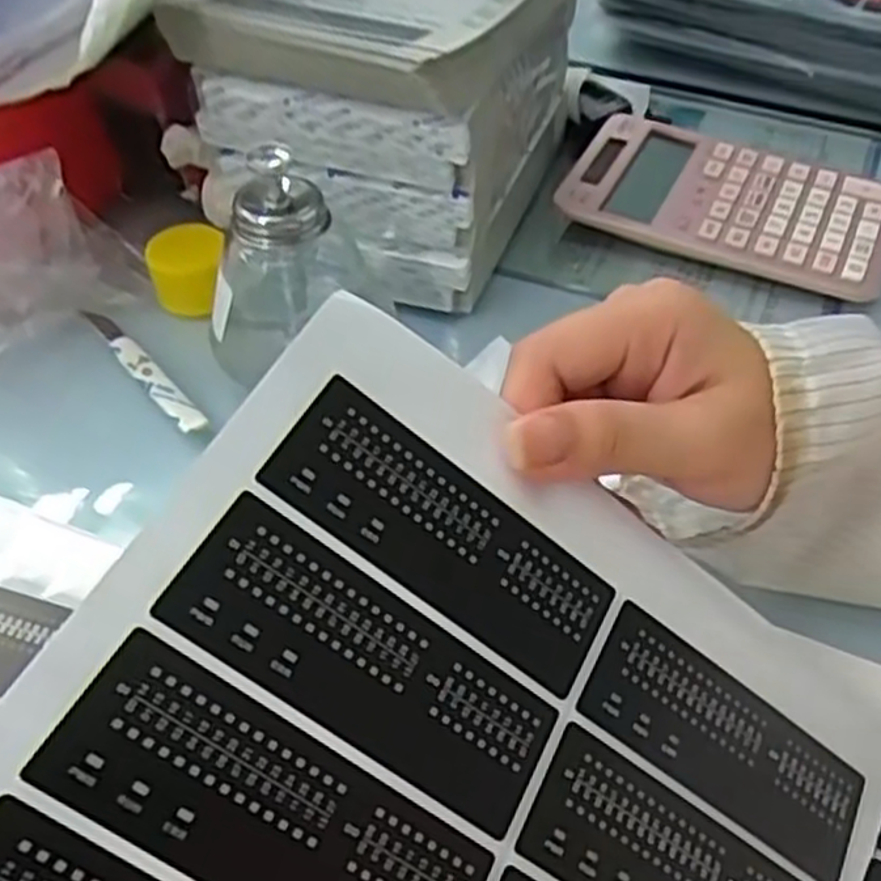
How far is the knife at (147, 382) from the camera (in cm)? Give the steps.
Edge pixels: (90, 313), (202, 434)
True span across the line of sight ≈ 7.7 cm
Span in pixels = √((202 − 90)² + (434 − 313)²) = 165 px
Focal length ≈ 920 px
Depth = focal length × true span / span in pixels = 920 × 7.7 / 165 = 42.9 cm
